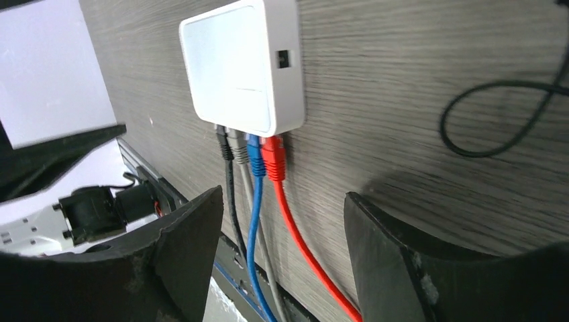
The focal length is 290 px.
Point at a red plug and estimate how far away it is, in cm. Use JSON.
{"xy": [273, 152], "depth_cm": 17.6}
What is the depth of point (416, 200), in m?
0.13
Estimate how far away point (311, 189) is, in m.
0.18
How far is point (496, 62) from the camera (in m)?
0.09
